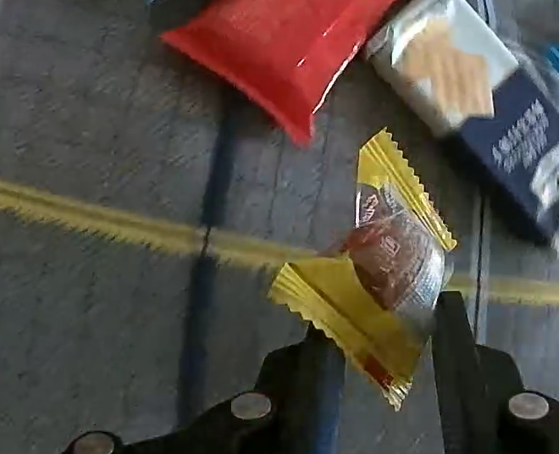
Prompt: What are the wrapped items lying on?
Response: They are on a dark grey fabric with yellow and dark stripes.

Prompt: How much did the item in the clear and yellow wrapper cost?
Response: The photo doesn't show a price, so I can't tell what it cost.

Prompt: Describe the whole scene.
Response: A gripper's black fingers reach in from the bottom edge towards a small clear and yellow wrapped item. Behind it are part of a shiny red packet and a dark blue and white package with a light brown picture on it. Everything is over a dark grey striped cloth.

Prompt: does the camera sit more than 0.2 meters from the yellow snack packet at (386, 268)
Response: no

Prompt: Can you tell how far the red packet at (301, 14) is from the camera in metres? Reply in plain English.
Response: In this image, the depth of the red packet at (301, 14) is roughly 0.175 meters.

